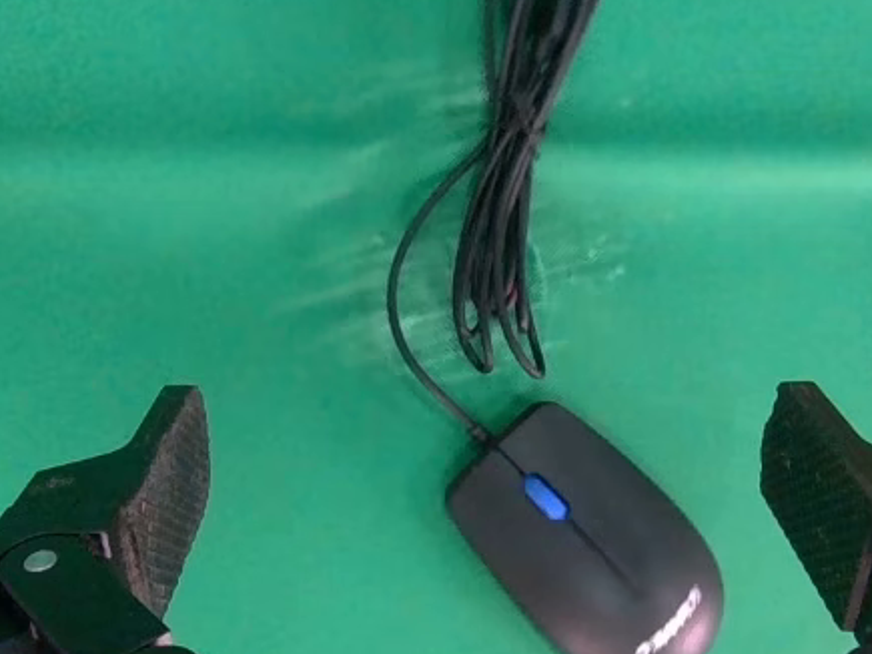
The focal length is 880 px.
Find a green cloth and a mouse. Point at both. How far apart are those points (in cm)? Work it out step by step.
Green cloth: pixel (25, 133), depth ~ 26.2 cm
Mouse: pixel (590, 548), depth ~ 29.0 cm
Offset in the image plane ~ 21.8 cm
Depth offset = 29.0 - 26.2 = 2.8 cm
Straight-line distance = sqrt(offset in the image plane**2 + depth offset**2) = sqrt(21.8**2 + 2.8**2) = 22.0 cm
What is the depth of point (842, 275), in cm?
33.5
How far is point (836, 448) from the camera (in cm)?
12.6
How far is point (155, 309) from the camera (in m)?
0.278
